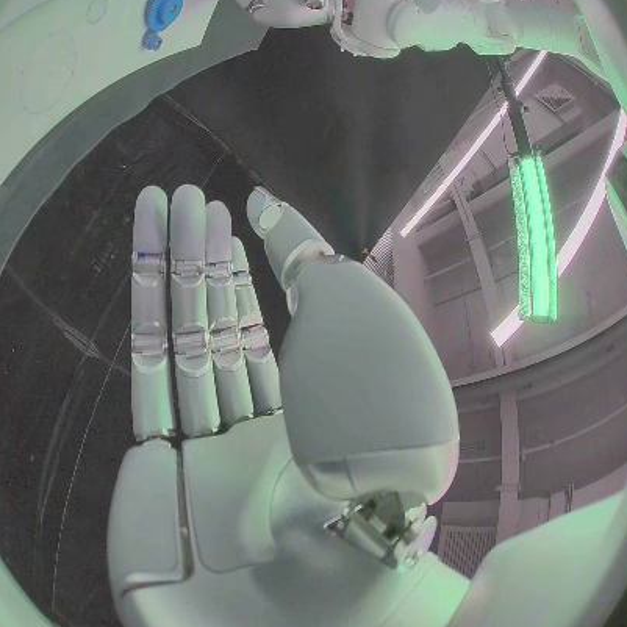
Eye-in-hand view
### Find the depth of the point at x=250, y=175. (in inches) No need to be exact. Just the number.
35

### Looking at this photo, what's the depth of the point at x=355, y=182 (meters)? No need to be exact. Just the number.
1.08

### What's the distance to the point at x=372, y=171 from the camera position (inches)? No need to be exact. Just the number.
42

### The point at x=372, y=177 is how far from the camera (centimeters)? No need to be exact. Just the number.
108

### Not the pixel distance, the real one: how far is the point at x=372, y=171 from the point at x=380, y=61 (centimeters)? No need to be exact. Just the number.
48

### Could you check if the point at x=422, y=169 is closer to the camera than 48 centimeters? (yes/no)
No

